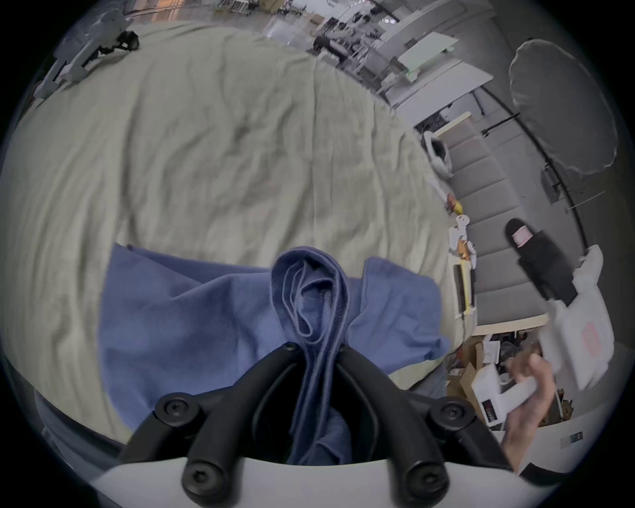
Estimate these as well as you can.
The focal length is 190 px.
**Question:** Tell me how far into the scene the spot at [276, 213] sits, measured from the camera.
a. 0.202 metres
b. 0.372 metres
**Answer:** a

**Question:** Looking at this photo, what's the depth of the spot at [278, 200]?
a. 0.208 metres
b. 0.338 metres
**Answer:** a

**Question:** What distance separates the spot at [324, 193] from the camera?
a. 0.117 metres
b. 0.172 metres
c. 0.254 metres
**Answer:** c

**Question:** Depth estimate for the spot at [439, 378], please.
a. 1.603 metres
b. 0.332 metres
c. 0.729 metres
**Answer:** b

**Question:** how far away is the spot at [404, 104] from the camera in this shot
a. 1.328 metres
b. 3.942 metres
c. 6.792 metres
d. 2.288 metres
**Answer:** d

